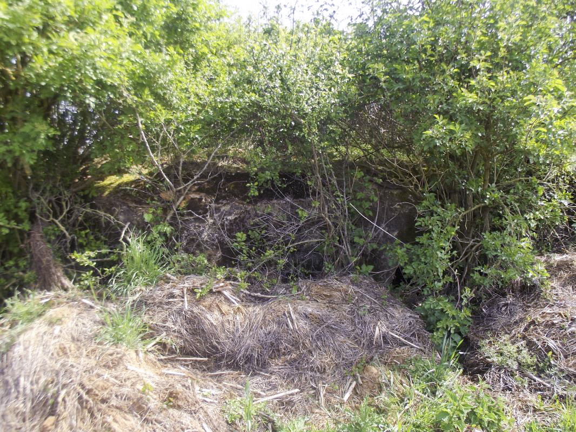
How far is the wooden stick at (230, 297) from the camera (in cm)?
403.1
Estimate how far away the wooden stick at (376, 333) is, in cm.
380.3
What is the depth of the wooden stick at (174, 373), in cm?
331.4
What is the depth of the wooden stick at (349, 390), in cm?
332.7
